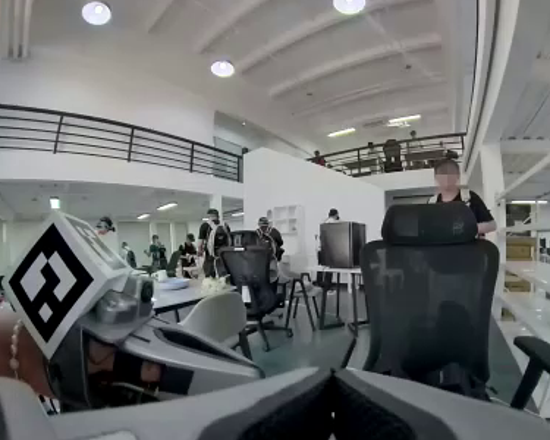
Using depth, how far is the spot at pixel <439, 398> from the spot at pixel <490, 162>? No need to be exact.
About 360 centimeters
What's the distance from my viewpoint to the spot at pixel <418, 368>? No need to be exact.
About 56 centimeters
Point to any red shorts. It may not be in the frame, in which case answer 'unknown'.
unknown
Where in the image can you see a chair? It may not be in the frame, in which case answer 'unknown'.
<429, 295>
